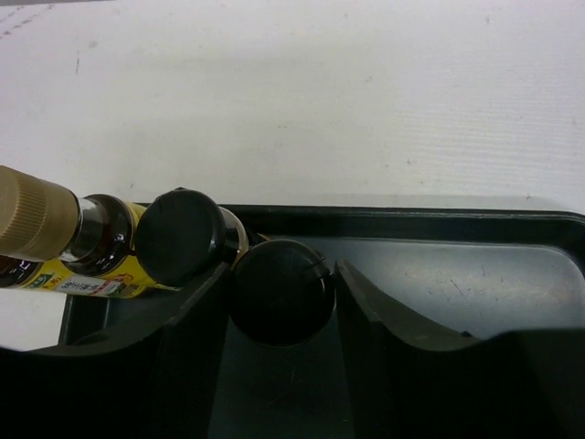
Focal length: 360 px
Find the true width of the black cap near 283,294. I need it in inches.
I'd put it at 1.5 in.

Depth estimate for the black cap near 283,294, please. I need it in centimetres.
Roughly 13.2 cm from the viewpoint.

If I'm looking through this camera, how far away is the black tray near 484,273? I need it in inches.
Estimated at 8.6 in.

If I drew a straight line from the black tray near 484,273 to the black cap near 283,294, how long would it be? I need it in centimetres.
Looks like 14.9 cm.

